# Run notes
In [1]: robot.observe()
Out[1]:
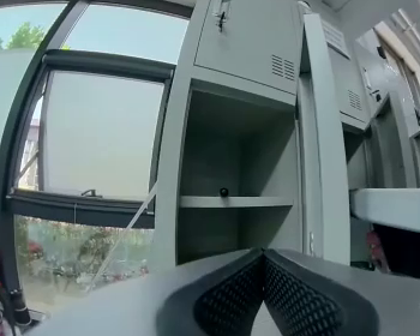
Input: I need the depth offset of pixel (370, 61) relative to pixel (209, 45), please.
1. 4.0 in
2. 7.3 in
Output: 2. 7.3 in
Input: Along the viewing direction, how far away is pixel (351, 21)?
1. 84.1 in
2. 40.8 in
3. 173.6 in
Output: 2. 40.8 in
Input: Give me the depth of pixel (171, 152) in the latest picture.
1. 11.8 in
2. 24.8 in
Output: 1. 11.8 in
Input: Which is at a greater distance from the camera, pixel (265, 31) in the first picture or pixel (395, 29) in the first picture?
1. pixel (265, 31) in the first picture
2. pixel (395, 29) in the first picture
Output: 2. pixel (395, 29) in the first picture
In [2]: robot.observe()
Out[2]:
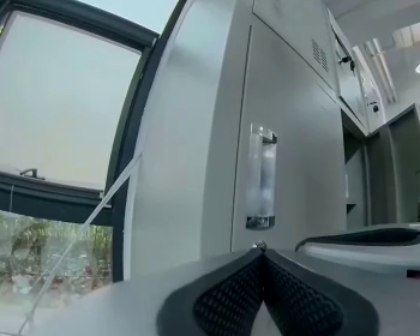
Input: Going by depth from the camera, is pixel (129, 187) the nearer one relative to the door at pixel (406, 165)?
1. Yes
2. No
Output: 2. No
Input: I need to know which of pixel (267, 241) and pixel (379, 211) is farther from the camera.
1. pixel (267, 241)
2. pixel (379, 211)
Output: 2. pixel (379, 211)
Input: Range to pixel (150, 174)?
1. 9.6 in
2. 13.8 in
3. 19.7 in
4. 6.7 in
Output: 2. 13.8 in
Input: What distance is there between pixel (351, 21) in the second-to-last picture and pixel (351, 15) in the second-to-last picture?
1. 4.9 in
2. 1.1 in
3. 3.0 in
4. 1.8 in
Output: 3. 3.0 in
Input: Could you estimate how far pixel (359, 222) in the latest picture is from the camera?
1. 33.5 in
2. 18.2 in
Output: 2. 18.2 in
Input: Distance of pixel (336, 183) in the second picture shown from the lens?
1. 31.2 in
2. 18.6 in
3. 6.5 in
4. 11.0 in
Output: 4. 11.0 in
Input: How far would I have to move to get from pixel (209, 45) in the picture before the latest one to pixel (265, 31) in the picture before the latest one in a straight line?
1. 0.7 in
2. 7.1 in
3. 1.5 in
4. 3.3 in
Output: 2. 7.1 in
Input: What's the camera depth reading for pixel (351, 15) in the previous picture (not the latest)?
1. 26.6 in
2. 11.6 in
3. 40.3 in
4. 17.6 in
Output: 3. 40.3 in
